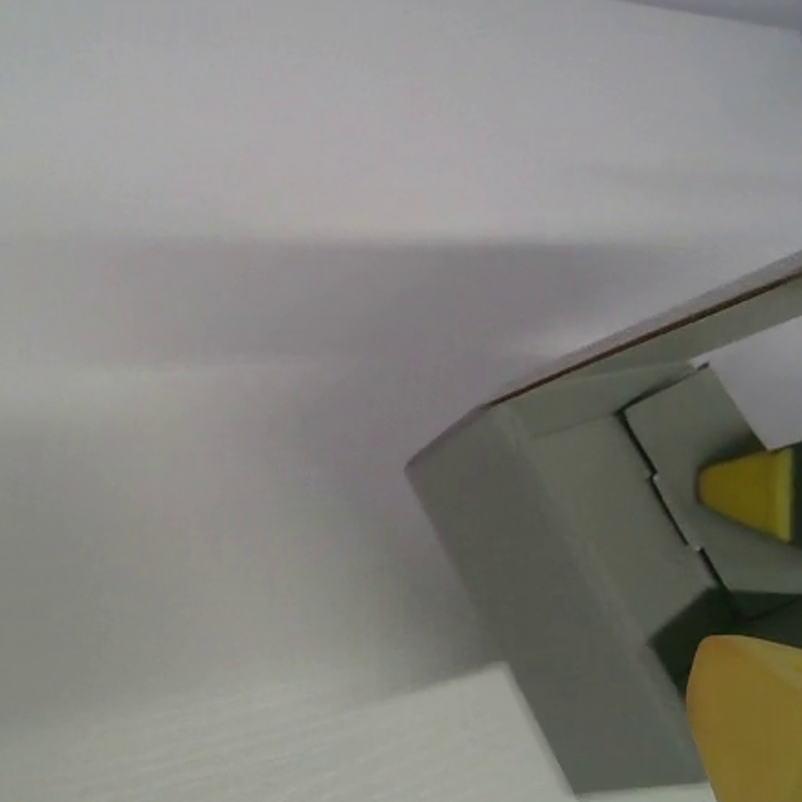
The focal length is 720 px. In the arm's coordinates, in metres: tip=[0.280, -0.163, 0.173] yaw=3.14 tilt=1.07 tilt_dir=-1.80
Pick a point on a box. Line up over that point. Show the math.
Box: pixel (549, 582)
Going straight down, the gripper lands at: (122, 792)
Error right in the image ≈ 0.089 m
Error up in the image ≈ 0.045 m
Image right, in the arm's axes = (cos(yaw), sin(yaw)) = (cos(3.14), sin(3.14)) = (-1.000, 0.002)
Image up, in the arm's axes = (-sin(yaw), cos(yaw)) = (-0.002, -1.000)
Move = error right × image right + error up × image up = 0.089 × (-1.000, 0.002) + 0.045 × (-0.002, -1.000) = (-0.089, -0.045) m
Goal = tip + move = (0.280, -0.163) + (-0.089, -0.045) = (0.191, -0.208) m
Distance to move = √((-0.089)² + (-0.045)²) = 0.100 m
Lined up before moving (within 0.02 m)? 0.100 ≥ 0.02, so no
